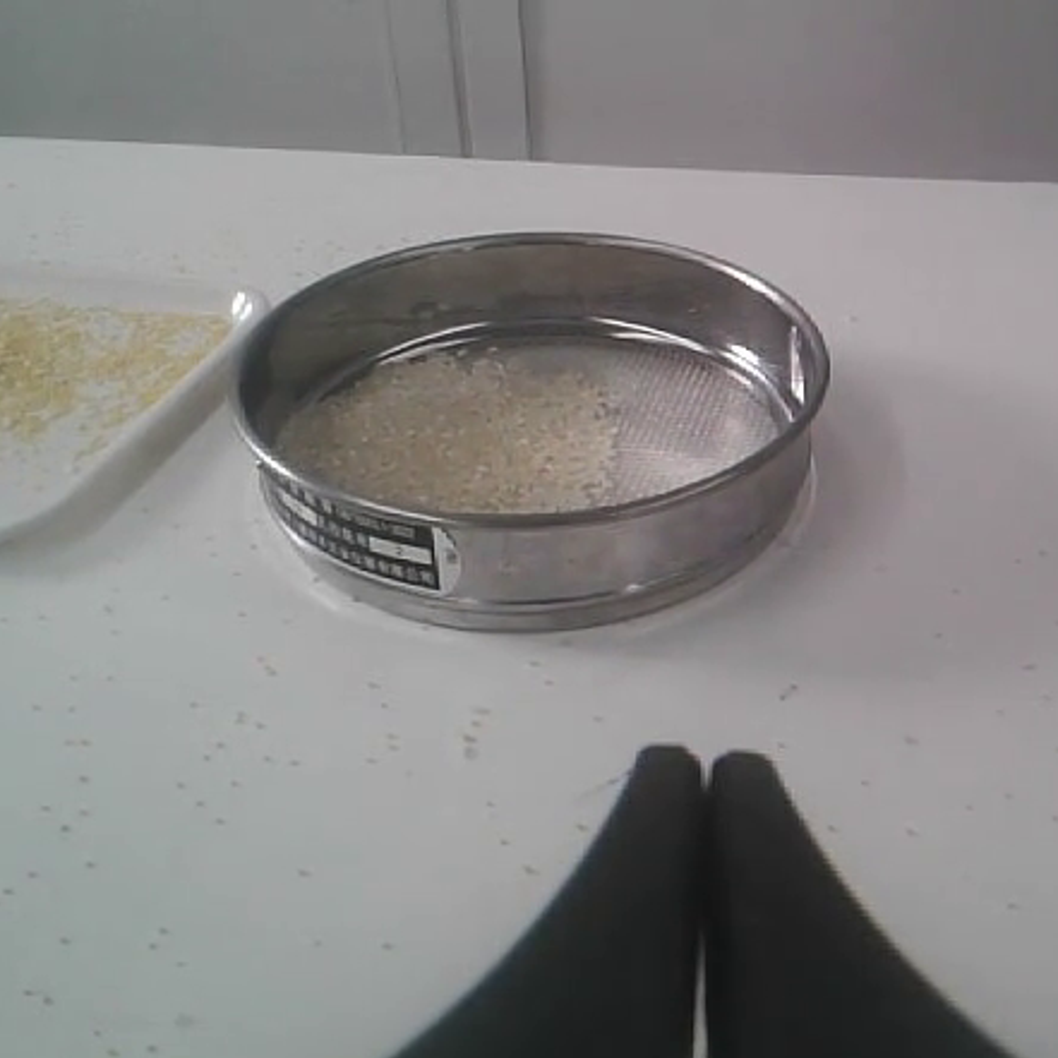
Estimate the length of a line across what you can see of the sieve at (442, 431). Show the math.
Actual size ~ 17.9 cm
Endpoints: (241, 431), (809, 431)
Size in pixels = 809 - 241 = 568 px
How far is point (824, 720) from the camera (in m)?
0.34
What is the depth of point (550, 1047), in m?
0.07
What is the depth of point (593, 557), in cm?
34.9
